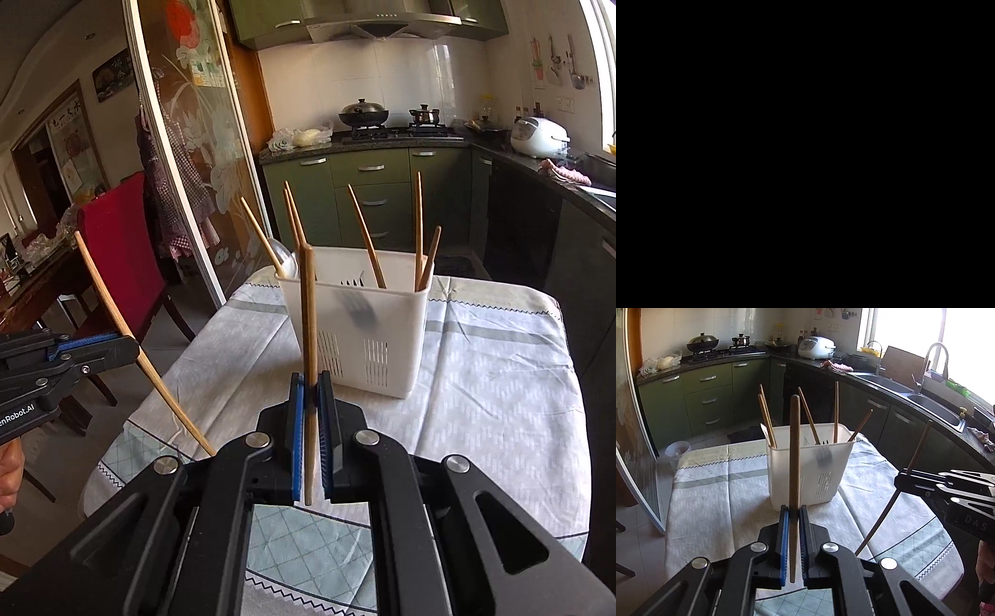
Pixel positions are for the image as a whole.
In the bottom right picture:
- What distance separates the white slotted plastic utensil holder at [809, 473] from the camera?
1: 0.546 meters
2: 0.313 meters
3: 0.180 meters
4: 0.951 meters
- 2: 0.313 meters
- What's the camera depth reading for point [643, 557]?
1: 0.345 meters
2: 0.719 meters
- 2: 0.719 meters
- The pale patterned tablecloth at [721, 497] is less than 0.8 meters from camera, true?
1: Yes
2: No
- 1: Yes
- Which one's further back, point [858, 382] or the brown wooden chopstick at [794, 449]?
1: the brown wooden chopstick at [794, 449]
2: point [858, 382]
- 2: point [858, 382]
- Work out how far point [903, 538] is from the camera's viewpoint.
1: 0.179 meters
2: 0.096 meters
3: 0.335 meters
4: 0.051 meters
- 3: 0.335 meters
